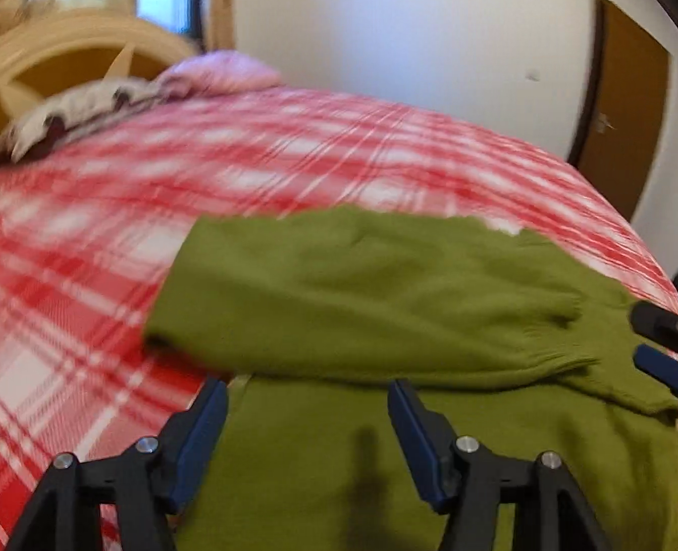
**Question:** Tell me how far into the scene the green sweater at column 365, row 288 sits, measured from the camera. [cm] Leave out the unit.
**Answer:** 19.1

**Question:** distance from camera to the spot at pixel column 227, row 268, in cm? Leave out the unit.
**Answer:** 17.3

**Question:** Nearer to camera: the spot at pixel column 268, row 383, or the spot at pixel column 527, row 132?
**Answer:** spot at pixel column 268, row 383

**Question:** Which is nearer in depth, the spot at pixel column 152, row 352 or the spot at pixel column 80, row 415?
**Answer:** spot at pixel column 80, row 415

